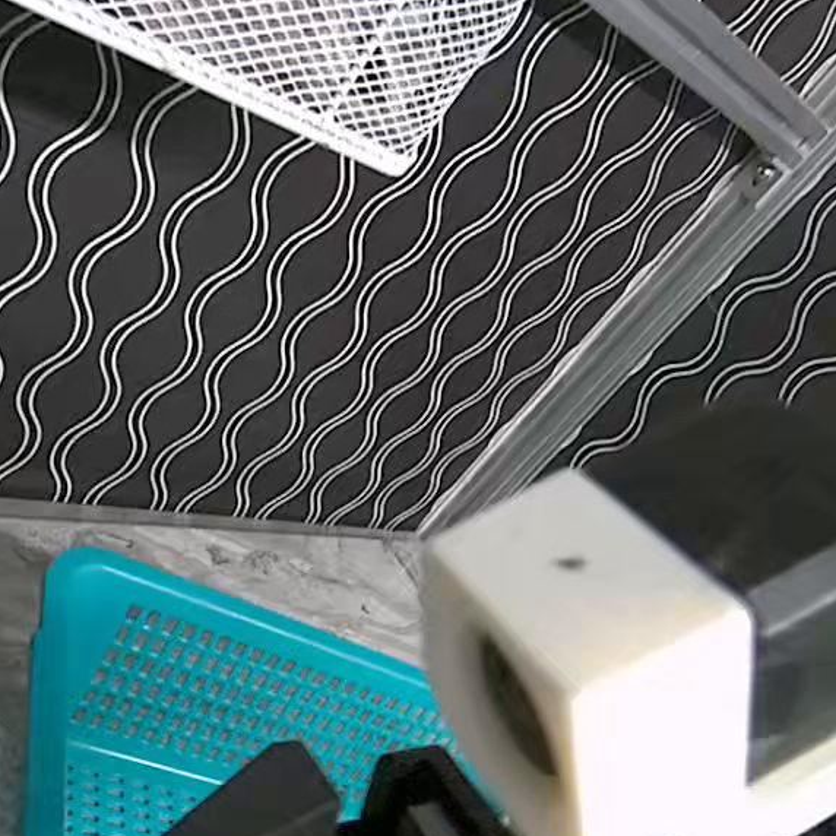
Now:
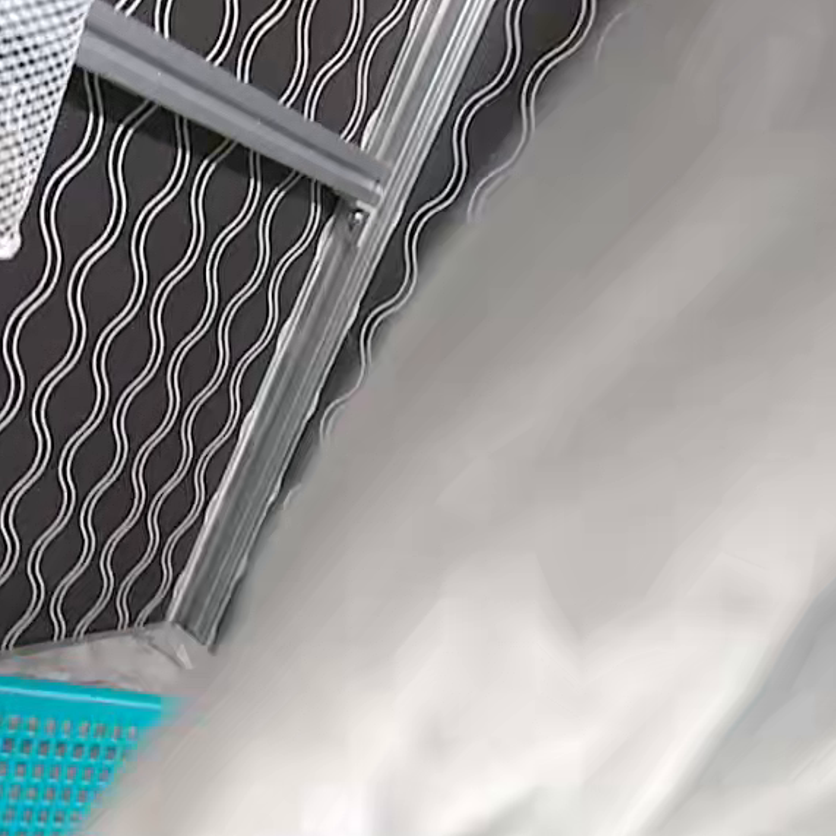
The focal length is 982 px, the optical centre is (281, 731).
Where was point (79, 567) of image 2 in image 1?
[351, 461]
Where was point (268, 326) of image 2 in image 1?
[624, 266]
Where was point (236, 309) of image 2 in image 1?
[598, 240]
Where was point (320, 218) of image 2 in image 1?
[724, 163]
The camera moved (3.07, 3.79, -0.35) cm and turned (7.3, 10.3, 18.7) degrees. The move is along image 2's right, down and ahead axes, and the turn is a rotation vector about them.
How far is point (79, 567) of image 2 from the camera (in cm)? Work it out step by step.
In image 1: (351, 461)
Lens distortion: small, but non-square pixels can throw off triangulation
Depth ≈ 82.0 cm
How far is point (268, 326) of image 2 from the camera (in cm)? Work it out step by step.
In image 1: (624, 266)
Lens distortion: small, but non-square pixels can throw off triangulation
Depth ≈ 82.4 cm
